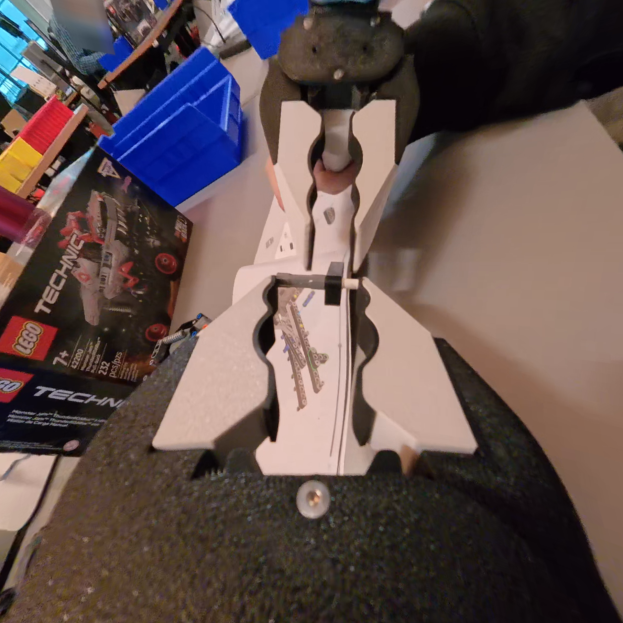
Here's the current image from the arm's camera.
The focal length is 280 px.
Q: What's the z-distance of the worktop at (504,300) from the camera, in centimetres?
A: 17.8 centimetres
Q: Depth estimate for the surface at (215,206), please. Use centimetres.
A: 42.5 centimetres
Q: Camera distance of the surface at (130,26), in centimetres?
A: 230.0 centimetres
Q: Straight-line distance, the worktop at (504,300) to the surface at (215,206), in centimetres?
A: 39.8 centimetres
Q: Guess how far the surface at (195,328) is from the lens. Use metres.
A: 0.255 metres
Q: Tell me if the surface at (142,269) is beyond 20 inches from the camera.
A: Nope
